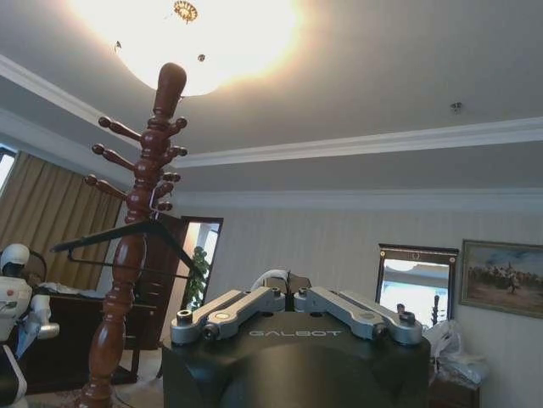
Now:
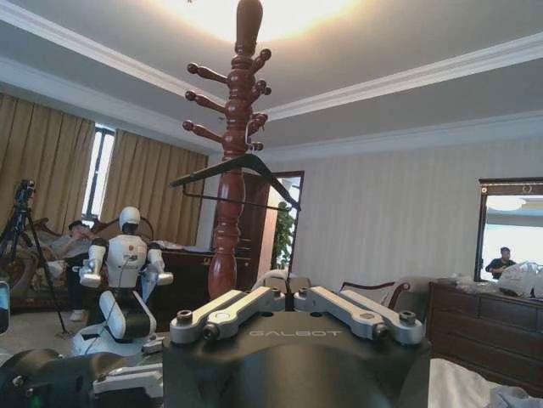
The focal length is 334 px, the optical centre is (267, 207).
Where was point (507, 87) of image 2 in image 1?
[402, 168]
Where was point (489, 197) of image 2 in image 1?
[386, 260]
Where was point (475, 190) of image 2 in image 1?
[375, 253]
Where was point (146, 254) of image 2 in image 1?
[29, 300]
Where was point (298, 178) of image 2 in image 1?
[216, 225]
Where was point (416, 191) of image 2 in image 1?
[325, 249]
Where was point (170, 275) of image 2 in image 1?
[56, 327]
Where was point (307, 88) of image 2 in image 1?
[233, 141]
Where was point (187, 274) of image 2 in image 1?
[79, 324]
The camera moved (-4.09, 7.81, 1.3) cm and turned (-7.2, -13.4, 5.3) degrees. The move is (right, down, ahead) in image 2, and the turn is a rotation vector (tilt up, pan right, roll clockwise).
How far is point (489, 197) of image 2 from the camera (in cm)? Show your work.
In image 1: (386, 260)
Lens distortion: small
Corrected for the turn = (386, 260) rotated by (7.2, 13.4, -5.3) degrees = (485, 205)
Parallax in y = 205 - 197 = 8 px, too small to triangulate
Depth by eye ~ 304.0 cm
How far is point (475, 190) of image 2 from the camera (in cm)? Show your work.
In image 1: (375, 253)
Lens distortion: small
Corrected for the turn = (375, 253) rotated by (7.2, 13.4, -5.3) degrees = (471, 198)
Parallax in y = 198 - 190 = 8 px, too small to triangulate
Depth by eye ~ 317.5 cm
